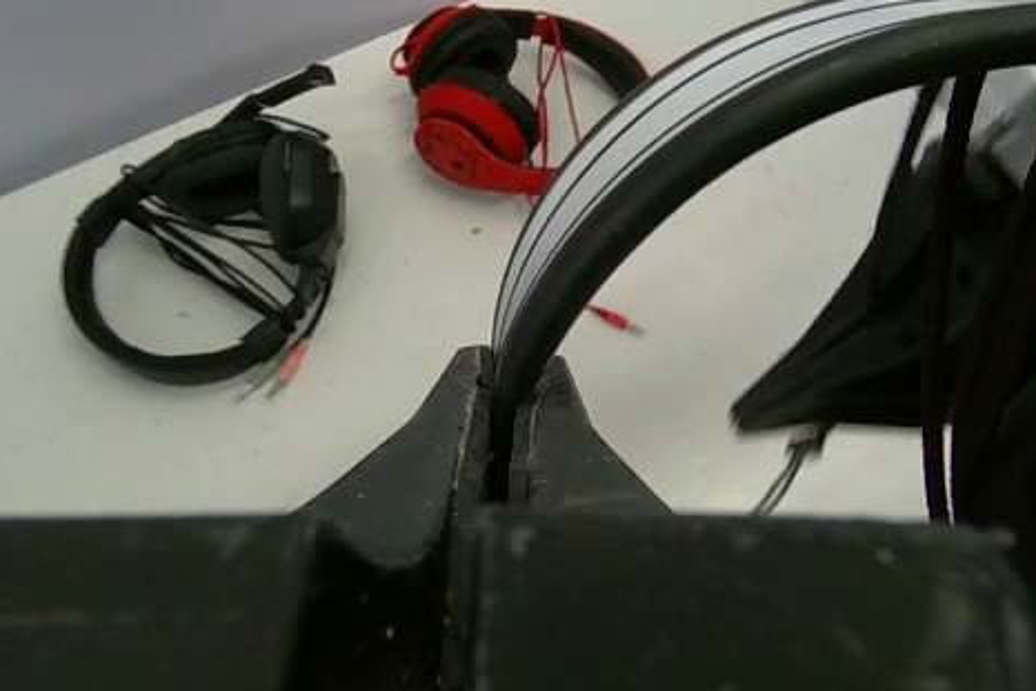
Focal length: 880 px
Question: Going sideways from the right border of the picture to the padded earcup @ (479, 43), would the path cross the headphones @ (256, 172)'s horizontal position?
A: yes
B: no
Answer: B: no

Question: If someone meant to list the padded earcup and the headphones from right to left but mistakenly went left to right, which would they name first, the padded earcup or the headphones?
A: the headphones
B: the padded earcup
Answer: A: the headphones

